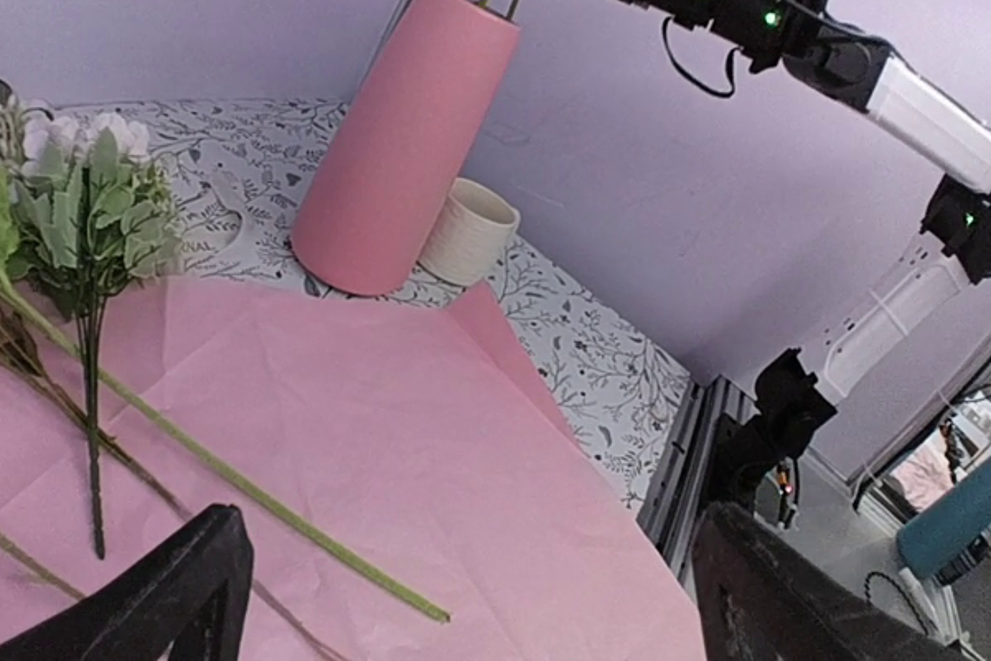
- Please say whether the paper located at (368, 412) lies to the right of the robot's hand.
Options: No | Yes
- No
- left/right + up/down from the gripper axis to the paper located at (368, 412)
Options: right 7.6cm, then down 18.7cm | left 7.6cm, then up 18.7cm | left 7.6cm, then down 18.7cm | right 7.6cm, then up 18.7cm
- left 7.6cm, then down 18.7cm
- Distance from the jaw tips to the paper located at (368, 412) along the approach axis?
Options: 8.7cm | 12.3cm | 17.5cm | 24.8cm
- 24.8cm
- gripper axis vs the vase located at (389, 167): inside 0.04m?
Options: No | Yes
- No
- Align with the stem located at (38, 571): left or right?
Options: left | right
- left
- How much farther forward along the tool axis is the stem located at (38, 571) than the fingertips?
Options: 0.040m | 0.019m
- 0.040m
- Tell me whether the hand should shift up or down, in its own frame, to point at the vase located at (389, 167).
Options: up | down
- down
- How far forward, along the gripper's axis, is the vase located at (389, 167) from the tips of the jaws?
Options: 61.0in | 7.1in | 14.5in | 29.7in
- 14.5in
